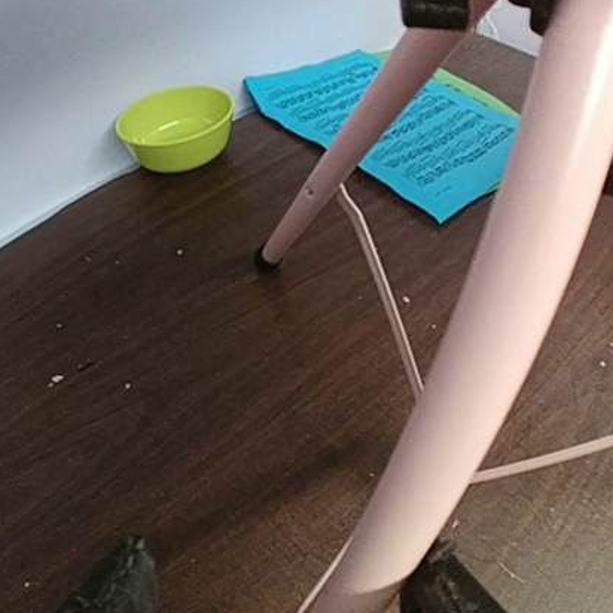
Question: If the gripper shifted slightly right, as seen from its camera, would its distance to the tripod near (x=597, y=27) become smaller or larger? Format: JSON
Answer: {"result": "smaller"}

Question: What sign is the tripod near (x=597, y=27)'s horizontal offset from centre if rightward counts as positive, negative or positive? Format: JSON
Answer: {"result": "positive"}

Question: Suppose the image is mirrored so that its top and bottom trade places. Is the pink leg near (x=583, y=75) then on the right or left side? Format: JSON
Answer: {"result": "right"}

